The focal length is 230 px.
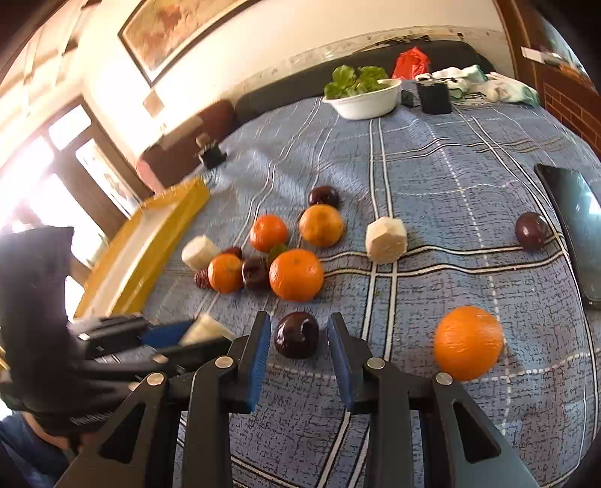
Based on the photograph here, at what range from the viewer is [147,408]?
52 millimetres

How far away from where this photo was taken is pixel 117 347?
0.420 ft

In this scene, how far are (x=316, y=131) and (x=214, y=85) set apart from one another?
6.351 ft

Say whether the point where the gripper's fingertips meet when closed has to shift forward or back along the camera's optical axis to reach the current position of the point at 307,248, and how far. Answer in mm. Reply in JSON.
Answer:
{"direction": "forward", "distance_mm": 72}

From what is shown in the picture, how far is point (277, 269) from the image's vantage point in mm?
155

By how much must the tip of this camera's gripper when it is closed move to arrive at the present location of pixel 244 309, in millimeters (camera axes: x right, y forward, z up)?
(-45, 57, -6)

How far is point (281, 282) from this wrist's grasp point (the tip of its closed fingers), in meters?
0.03

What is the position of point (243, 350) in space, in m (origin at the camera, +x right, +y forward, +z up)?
(-0.023, 0.094, -0.040)

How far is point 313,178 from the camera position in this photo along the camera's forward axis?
27.1 centimetres

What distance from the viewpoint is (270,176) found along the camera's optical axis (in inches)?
12.99

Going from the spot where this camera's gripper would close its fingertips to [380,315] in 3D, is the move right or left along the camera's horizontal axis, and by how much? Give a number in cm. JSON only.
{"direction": "right", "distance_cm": 5.0}

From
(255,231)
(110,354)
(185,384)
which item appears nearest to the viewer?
(185,384)

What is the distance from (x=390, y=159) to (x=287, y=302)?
198mm

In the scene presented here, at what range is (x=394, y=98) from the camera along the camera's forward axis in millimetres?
303

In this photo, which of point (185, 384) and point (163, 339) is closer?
point (185, 384)

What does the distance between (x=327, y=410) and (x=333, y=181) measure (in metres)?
0.22

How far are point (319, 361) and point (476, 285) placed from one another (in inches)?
4.37

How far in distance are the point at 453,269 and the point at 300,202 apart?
0.17 meters

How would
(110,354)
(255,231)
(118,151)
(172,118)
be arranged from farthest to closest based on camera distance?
(118,151) > (172,118) > (255,231) > (110,354)

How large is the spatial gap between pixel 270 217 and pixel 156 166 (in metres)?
1.43

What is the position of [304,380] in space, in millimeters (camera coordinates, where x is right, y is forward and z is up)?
(5, 126, -73)

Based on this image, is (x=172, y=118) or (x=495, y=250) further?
(x=172, y=118)

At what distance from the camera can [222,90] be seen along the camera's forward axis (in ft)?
5.22

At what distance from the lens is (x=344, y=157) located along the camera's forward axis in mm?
275

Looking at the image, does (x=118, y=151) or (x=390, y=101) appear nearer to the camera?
(x=390, y=101)

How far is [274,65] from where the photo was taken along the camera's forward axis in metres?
1.32

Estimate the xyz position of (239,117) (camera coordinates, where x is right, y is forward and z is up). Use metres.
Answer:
(-0.460, 1.557, 1.140)
